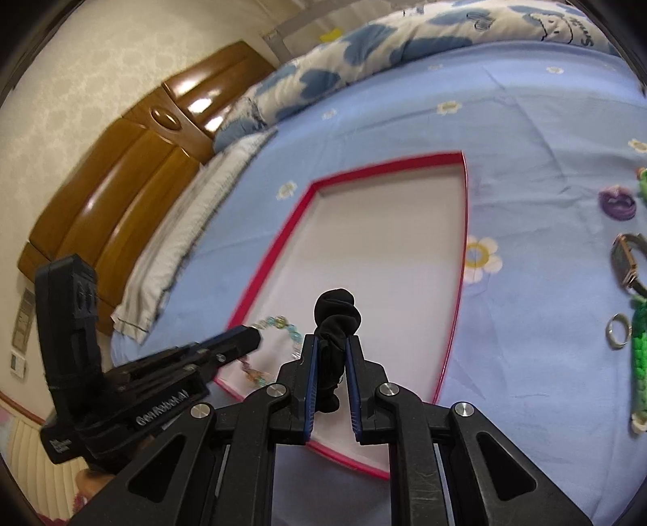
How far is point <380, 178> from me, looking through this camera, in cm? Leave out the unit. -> 28.7
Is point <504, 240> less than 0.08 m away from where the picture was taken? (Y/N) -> N.
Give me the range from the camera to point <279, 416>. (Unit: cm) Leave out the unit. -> 6.9
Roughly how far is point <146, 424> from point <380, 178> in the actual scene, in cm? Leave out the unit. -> 32.0
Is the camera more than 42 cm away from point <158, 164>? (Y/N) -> Y.
